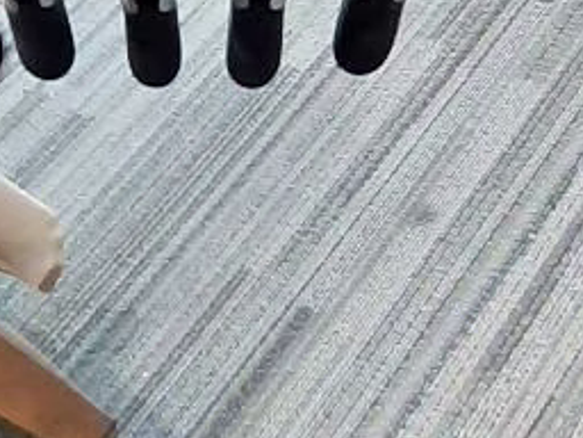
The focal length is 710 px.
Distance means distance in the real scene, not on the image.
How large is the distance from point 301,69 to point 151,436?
0.415 metres

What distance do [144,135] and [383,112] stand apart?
25.6cm

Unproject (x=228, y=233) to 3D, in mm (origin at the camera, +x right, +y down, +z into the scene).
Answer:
(-63, 15, 699)

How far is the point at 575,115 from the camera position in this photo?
73.6cm

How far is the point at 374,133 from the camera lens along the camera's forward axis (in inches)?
29.15

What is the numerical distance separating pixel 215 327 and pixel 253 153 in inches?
7.45

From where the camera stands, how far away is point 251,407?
62.0cm

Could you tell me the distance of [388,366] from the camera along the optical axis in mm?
622

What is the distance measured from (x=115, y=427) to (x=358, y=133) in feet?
1.228

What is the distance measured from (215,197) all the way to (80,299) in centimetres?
16.7

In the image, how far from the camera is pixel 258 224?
27.58 inches

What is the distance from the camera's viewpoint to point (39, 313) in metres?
0.678

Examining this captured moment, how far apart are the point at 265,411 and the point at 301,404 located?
0.032 metres

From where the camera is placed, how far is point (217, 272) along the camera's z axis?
68.3 cm

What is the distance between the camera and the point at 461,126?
2.415ft

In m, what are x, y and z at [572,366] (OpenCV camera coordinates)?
(0.231, 0.122, 0.605)

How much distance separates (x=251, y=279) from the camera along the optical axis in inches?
26.67

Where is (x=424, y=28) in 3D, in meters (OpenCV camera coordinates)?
(0.144, -0.208, 0.796)
